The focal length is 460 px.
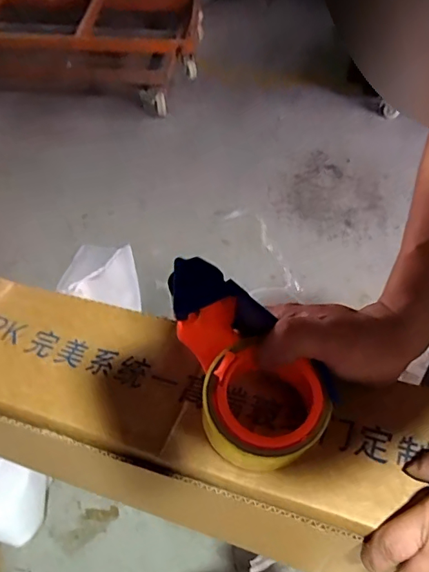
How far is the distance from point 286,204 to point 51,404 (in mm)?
2032

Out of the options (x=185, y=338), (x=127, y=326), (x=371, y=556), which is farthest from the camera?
(x=127, y=326)

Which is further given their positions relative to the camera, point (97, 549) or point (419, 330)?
point (97, 549)

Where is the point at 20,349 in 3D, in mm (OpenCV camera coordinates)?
(-167, 59, 411)

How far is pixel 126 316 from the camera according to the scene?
0.43m

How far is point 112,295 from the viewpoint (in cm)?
200.6

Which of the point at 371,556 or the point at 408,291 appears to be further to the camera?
the point at 408,291

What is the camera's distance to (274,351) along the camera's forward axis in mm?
296

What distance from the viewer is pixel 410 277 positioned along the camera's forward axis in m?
0.33

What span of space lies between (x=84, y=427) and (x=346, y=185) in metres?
2.30

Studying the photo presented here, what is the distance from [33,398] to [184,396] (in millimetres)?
122

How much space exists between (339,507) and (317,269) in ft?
5.63

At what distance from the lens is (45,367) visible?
39.8 cm

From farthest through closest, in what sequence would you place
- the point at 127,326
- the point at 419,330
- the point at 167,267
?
the point at 167,267 > the point at 127,326 > the point at 419,330

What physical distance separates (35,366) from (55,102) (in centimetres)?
262.1

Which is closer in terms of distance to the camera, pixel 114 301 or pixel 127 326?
pixel 127 326

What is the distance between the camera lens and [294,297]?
73.04 inches

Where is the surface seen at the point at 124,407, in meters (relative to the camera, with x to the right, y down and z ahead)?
(-0.070, 0.098, 0.358)

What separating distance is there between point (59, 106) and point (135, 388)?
2631 mm

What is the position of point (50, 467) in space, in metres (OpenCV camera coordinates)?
(-0.165, 0.185, 0.453)

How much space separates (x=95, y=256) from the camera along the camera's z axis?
204.4cm

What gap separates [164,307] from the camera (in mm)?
1804

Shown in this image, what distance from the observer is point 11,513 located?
110.9 cm
